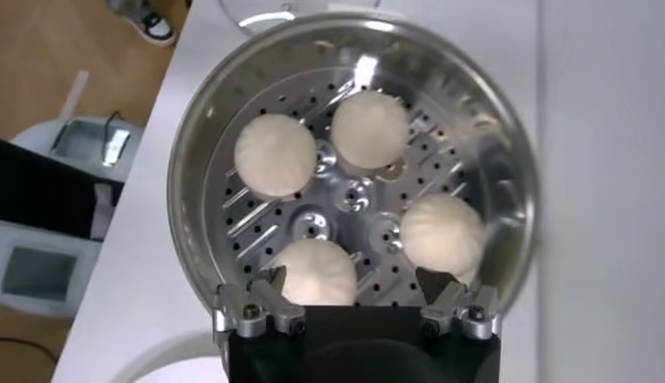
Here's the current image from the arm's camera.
Input: Depth to point (535,320), please.
(A) 46.3 cm
(B) 15.7 cm
(C) 26.9 cm
(D) 79.5 cm
Output: (A) 46.3 cm
Input: Which is the closer of the two, point (135,76) or point (243,228)?
(A) point (135,76)
(B) point (243,228)
Output: (B) point (243,228)
Input: Give me the direct distance from point (135,76) to point (184,255).
(A) 93.0 cm
(B) 138.1 cm
Output: (B) 138.1 cm
